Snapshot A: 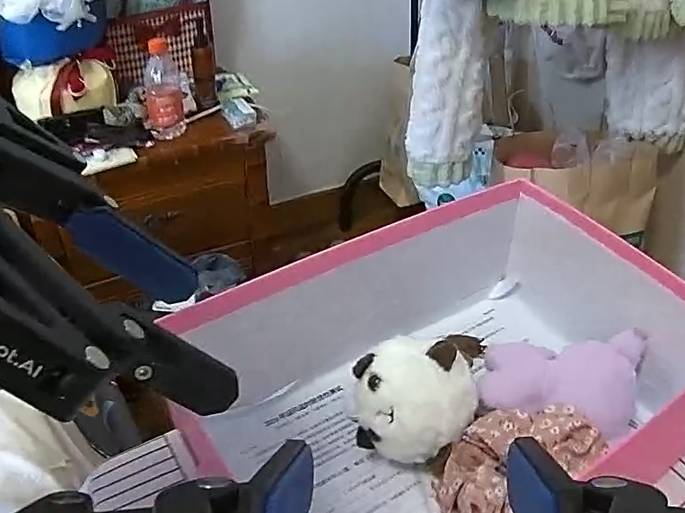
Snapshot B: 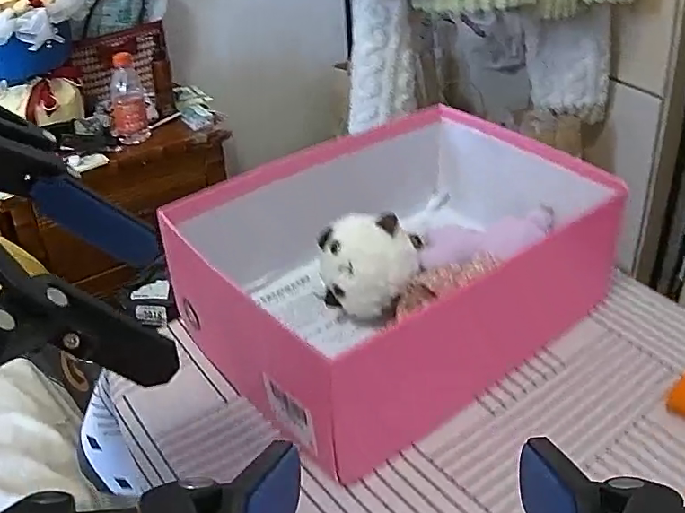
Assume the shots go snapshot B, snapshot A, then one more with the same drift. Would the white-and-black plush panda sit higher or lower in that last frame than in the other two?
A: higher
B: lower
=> B: lower
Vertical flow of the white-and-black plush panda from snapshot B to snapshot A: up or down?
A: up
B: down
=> B: down
